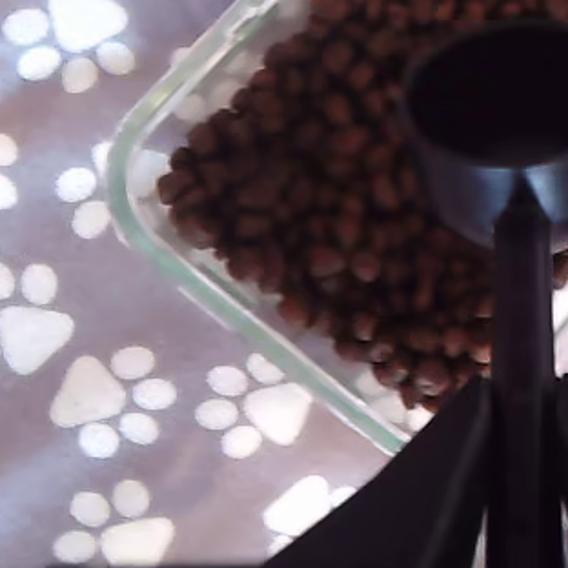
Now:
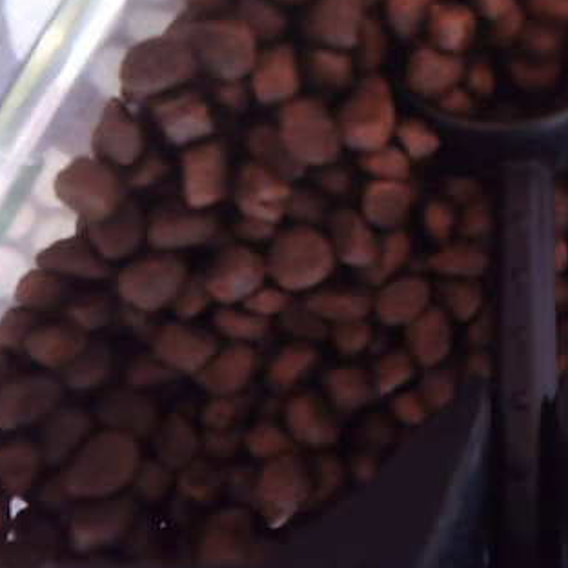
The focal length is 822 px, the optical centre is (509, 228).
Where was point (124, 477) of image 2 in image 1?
[272, 203]
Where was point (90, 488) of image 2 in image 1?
[252, 202]
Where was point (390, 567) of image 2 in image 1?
on the gripper
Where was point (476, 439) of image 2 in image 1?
on the gripper
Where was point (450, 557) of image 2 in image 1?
on the gripper
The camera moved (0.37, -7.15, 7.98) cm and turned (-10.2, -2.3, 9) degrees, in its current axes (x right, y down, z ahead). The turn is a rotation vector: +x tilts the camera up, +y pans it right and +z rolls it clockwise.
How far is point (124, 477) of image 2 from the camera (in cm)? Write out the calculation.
Match in image 1: (272, 203)
Lens distortion: small
Corrected for the turn = (272, 203) rotated by (10.2, 2.3, -9) degrees = (291, 91)
Shift in y = 91 - 477 = -386 px
Pixels from centre = 91 - 228 = -137 px
Depth = (focal length * move down - pixels from centre * move ahead) / shift = (822 * (-7.15) - (-137) * 7.98) / (-386) = (-5877.3 - (-1093.26)) / (-386) = -4784.04 / (-386) = 12.4 cm
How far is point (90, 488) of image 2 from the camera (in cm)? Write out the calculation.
Match in image 1: (252, 202)
Lens distortion: small
Corrected for the turn = (252, 202) rotated by (10.2, 2.3, -9) degrees = (271, 94)
Shift in y = 94 - 488 = -394 px
Pixels from centre = 94 - 228 = -134 px
Depth = (focal length * move down - pixels from centre * move ahead) / shift = (822 * (-7.15) - (-134) * 7.98) / (-394) = (-5877.3 - (-1069.32)) / (-394) = -4807.98 / (-394) = 12.2 cm
